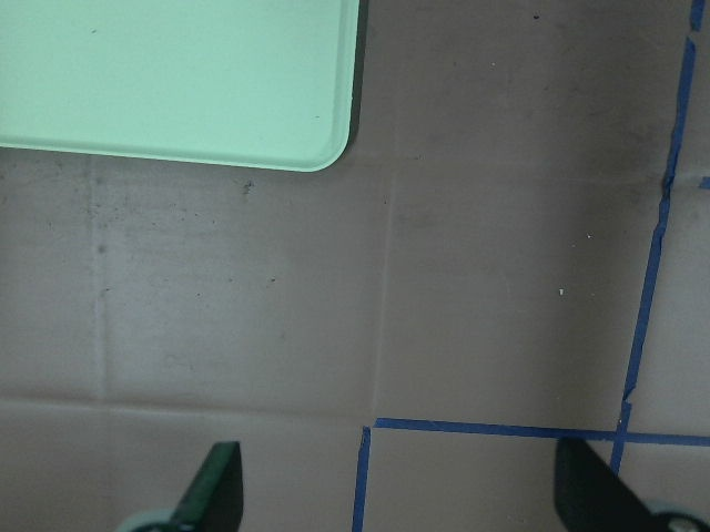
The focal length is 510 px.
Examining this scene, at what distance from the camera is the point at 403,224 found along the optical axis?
0.438 metres

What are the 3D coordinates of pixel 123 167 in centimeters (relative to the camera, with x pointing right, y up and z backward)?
(-19.9, 7.9, -42.7)

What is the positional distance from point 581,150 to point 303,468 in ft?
1.242

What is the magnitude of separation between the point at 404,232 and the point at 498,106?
0.128 metres

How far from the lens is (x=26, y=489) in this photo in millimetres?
490

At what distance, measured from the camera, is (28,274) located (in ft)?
1.462

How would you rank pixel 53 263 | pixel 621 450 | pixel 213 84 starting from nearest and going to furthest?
pixel 213 84
pixel 53 263
pixel 621 450

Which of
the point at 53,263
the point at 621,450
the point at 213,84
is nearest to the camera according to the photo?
the point at 213,84

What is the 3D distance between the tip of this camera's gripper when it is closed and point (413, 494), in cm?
37.1

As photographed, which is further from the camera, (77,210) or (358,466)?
(358,466)

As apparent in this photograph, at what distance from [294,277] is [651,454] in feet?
1.235

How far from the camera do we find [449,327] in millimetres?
457

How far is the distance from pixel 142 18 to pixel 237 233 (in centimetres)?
18.4

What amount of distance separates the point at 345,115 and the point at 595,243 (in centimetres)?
23.9

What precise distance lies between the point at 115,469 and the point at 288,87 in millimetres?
387

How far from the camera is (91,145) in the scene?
42.2 cm

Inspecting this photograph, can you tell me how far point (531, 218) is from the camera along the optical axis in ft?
1.436

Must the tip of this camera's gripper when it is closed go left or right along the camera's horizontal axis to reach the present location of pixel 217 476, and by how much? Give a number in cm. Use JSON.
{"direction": "left", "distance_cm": 4.5}

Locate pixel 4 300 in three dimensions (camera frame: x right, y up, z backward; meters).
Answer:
(-0.315, -0.034, -0.451)

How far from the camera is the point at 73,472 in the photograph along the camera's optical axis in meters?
0.486

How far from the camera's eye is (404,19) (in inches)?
15.96

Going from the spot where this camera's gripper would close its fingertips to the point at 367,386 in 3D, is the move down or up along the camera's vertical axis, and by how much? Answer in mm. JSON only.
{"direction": "down", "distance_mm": 53}

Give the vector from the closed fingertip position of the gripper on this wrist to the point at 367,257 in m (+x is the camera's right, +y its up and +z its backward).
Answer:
(-0.006, 0.064, -0.284)

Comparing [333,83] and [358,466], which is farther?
[358,466]

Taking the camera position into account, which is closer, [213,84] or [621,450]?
[213,84]

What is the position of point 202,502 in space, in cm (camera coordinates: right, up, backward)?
(-3.5, -5.3, -11.2)

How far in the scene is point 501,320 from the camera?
0.456 meters
